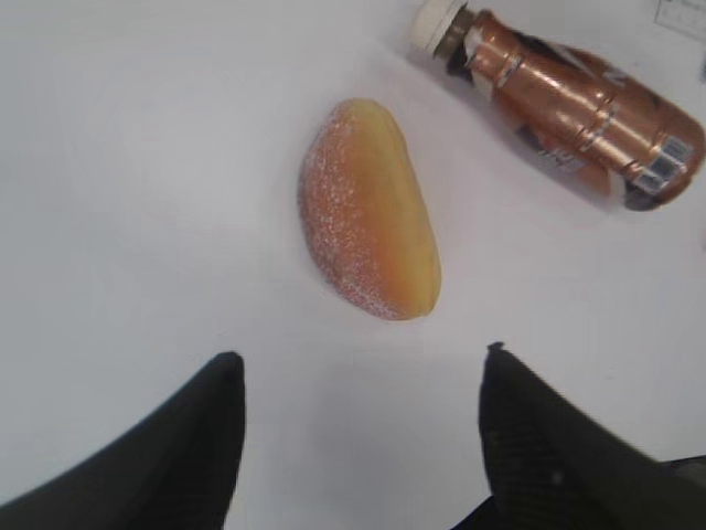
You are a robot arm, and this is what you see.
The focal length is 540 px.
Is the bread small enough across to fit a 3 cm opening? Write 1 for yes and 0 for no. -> 0
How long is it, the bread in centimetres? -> 10.9 cm.
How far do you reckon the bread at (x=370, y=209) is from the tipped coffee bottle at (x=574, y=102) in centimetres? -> 11.8 cm.
